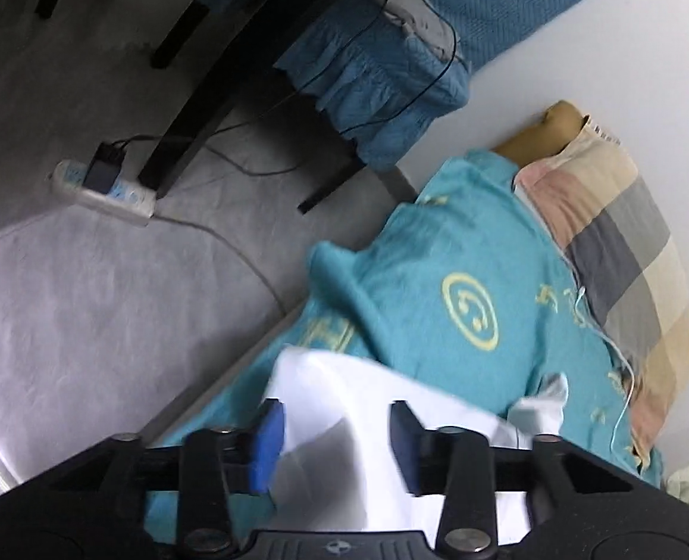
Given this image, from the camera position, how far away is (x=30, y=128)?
22.84 inches

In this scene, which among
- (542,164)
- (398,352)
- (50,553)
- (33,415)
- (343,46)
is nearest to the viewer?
(50,553)

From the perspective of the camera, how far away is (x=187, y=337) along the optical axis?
65.4cm

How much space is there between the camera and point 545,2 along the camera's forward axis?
861 mm

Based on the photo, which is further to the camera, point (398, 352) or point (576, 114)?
point (576, 114)

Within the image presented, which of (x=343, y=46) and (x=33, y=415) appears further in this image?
(x=343, y=46)

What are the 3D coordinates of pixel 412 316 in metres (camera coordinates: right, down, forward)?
(0.053, 0.028, 0.347)

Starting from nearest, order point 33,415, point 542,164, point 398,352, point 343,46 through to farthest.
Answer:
point 398,352 → point 33,415 → point 343,46 → point 542,164

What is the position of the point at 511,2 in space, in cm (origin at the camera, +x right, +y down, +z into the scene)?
(40.6, -68.3, 88.0)

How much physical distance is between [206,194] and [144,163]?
13.6 centimetres

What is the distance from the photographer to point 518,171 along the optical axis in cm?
83.9

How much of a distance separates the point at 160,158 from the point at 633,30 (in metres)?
1.11

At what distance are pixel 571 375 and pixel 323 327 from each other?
16.22 inches

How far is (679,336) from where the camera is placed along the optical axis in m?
0.85

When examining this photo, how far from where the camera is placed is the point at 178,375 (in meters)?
0.61

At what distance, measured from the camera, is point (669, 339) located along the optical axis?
834 millimetres

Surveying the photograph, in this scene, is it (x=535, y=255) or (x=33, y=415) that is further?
(x=535, y=255)

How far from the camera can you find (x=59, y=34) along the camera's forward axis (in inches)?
26.76

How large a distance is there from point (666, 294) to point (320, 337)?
0.93 metres

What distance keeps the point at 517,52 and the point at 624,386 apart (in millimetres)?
845

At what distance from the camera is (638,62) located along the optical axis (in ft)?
2.74

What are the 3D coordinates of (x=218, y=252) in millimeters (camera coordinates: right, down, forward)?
(-221, -50, 763)

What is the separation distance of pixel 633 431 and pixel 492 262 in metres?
0.65
